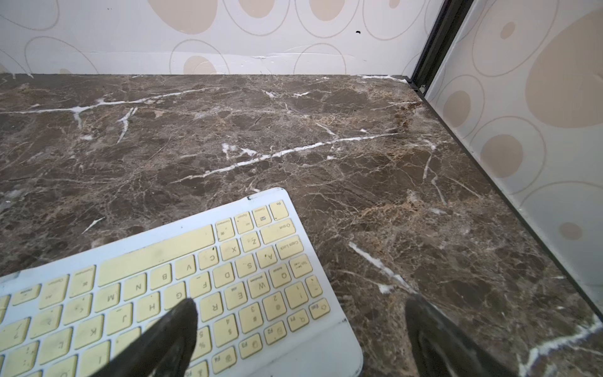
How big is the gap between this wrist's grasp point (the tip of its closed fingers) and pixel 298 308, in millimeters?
65

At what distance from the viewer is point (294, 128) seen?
28.0 centimetres

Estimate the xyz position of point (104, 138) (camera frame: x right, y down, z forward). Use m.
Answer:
(-0.234, -0.055, 0.251)

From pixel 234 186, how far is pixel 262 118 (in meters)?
0.114

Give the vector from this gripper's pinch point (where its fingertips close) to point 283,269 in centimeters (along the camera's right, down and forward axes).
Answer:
(-1.4, 1.0, 7.1)

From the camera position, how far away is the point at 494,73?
11.97 inches

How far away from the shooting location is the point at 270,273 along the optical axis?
16.4 cm

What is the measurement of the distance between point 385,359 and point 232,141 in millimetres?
243

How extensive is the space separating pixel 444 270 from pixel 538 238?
0.361 ft

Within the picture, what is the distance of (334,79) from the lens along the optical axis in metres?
0.371

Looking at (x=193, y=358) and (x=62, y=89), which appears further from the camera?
(x=62, y=89)

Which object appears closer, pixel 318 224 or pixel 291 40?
pixel 318 224

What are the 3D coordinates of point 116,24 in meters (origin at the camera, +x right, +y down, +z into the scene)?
(-0.290, -0.239, 0.331)

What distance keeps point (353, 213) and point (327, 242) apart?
0.041m

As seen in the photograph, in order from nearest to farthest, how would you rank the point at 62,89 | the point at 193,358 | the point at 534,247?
the point at 193,358, the point at 534,247, the point at 62,89

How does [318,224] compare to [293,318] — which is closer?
[293,318]

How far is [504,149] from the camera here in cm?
29.3

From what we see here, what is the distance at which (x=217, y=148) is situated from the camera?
25.0 centimetres

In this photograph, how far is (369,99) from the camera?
0.334m

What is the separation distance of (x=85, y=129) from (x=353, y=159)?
1.080 ft

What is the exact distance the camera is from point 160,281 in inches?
6.11

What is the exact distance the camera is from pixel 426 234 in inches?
7.71

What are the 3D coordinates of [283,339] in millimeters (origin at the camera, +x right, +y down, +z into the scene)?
(-11, 95, 140)

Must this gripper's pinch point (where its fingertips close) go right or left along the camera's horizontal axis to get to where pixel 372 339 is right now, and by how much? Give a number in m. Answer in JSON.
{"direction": "right", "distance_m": 0.050}

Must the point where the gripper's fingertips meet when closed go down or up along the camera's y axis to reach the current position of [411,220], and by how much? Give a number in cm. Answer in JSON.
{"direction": "up", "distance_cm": 2.1}

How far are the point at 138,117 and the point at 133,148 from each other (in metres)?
0.059

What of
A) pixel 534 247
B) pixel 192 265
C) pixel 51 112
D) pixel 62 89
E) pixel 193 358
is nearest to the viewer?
pixel 193 358
